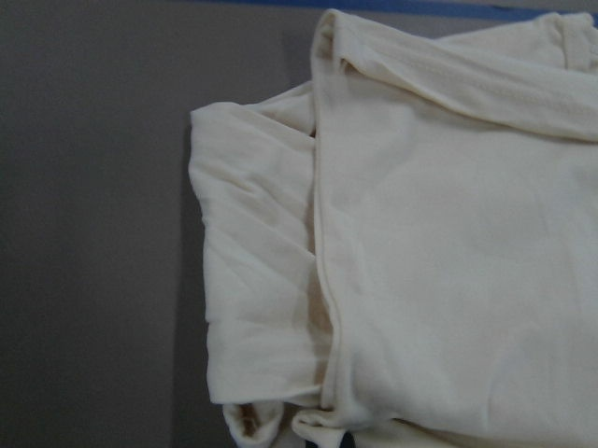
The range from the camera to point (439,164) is 226 mm.
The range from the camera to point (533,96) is 234 mm.
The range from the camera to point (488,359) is 197 mm.
